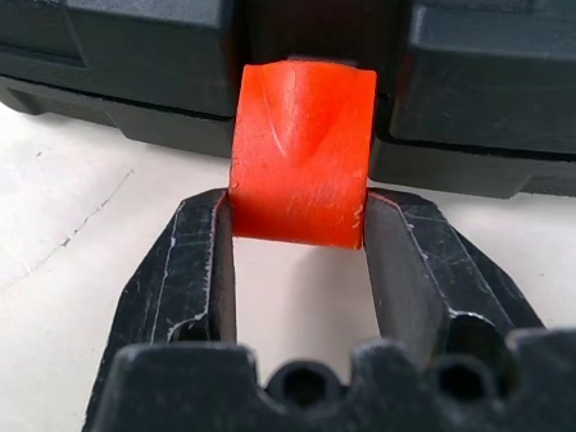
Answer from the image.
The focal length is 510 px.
| pixel 69,209 vs pixel 475,53 depth delta | 7.1 cm |
| pixel 87,50 / pixel 39,351 distance | 8.5 cm |
| extra camera distance pixel 39,351 compared to pixel 430,354 | 6.9 cm |
